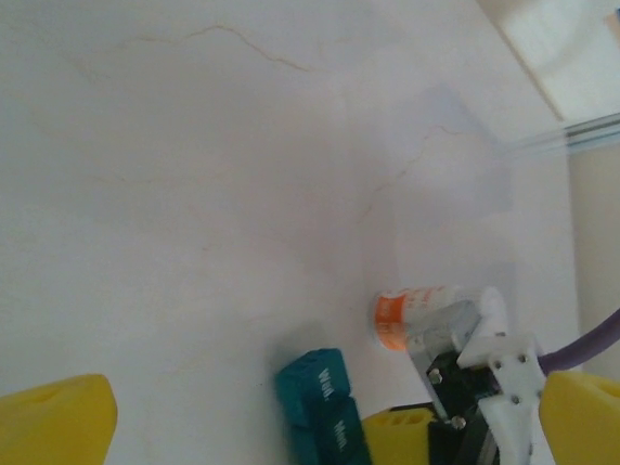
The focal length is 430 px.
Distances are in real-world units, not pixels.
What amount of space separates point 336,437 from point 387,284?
0.128 metres

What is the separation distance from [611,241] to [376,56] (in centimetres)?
61.8

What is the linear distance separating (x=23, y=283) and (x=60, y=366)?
0.035 meters

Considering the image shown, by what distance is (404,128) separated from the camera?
372 millimetres

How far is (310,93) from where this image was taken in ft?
0.952

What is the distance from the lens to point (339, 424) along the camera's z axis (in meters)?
0.229

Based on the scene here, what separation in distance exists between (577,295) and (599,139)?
30.6 centimetres

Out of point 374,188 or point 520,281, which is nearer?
point 374,188

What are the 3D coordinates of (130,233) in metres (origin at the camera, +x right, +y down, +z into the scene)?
(-0.080, 0.001, 0.192)

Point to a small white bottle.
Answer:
(433,307)

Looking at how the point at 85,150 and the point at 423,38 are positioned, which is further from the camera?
the point at 423,38

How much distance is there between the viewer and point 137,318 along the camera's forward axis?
189 millimetres

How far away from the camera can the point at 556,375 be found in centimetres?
8.7

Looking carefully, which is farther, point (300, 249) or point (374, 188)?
point (374, 188)

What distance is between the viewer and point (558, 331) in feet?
1.954

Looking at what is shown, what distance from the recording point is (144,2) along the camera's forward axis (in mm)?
213

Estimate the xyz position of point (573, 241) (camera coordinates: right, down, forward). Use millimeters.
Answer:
(450, 15, 712)

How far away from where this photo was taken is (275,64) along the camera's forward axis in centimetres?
27.1
